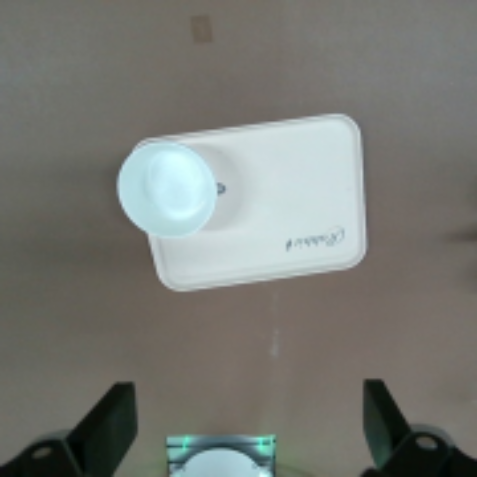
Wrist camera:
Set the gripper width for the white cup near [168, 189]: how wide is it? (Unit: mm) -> Around 120 mm, I'd say.
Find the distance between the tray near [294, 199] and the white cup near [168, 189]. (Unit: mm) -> roughly 171 mm
